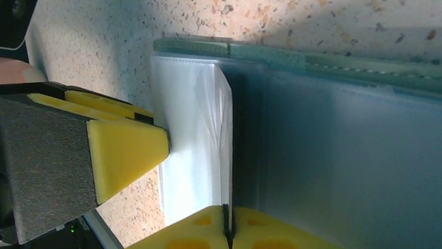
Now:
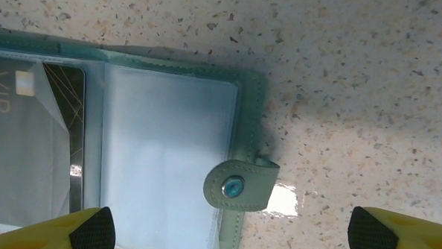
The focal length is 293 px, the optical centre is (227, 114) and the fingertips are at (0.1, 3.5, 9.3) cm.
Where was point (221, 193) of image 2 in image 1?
out of view
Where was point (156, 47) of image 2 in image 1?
[330, 35]
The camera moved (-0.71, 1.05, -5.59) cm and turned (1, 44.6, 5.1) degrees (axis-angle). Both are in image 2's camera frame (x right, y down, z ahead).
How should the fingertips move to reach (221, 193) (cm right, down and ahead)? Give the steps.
Same point in image 1: out of view, so can't triangulate
Depth by eye ≈ 11.7 cm
Right of the camera = (x − centre x) × depth / focal length = (221 − 227) × 11.7 / 293 = -0.2 cm
Down from the camera = (y − centre y) × depth / focal length = (193 − 114) × 11.7 / 293 = 3.2 cm
Offset = (right, down, depth) − fingertips = (-0.2, 3.2, 11.7) − (0.1, 3.5, 9.3) = (-0.3, -0.3, 2.4) cm
Would closing now pinch that exact spot? no
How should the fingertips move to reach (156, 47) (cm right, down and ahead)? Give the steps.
Same point in image 1: (330, 35)
Lens distortion: small
Without the rotation = (330, 35) rotated by (-1, -44.6, -5.1) degrees = (81, 39)
Shift in x = 81 − 156 = -75 px
Pixels from centre = 81 − 227 = -146 px
Depth = (focal length × move right − pixels from centre × move ahead) / shift = (293 × (-0.71) − (-146) × (-5.59)) / (-75) = (-208.03 − 816.14) / (-75) = -1024.17 / (-75) = 13.7 cm
Right of the camera = (x − centre x) × depth / focal length = (156 − 227) × 13.7 / 293 = -3.3 cm
Down from the camera = (y − centre y) × depth / focal length = (47 − 114) × 13.7 / 293 = -3.1 cm
Offset = (right, down, depth) − fingertips = (-3.3, -3.1, 13.7) − (0.1, 3.5, 9.3) = (-3.4, -6.6, 4.4) cm
Would closing now pinch that exact spot? no
